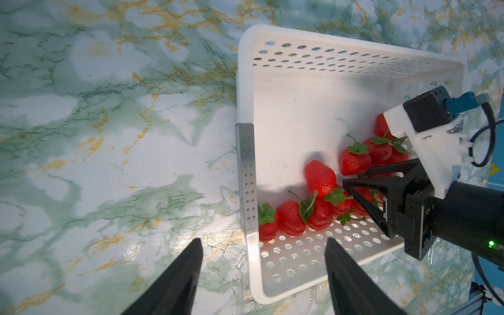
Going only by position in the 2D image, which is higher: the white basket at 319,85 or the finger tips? the white basket at 319,85
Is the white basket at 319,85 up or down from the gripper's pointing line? up
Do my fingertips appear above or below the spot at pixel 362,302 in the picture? above
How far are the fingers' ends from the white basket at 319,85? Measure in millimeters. 215 millimeters
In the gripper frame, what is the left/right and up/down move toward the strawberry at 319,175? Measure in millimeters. 78 millimeters to the right, then 45 millimeters down
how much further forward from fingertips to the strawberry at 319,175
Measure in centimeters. 13 centimeters
